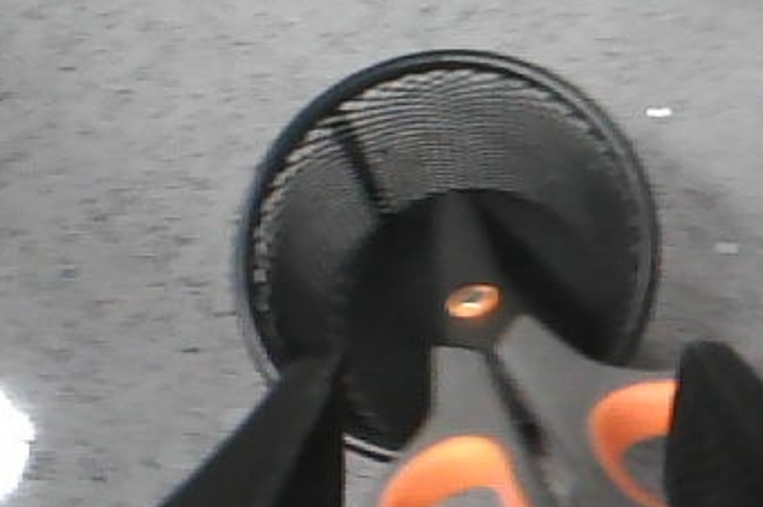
[request] is it lined up with the scissors within 0.02 meters or not
[reply] nope
[request] In the direction the gripper is pointing, how far off is the scissors in metres? Roughly is fine.
[reply] 0.06 meters
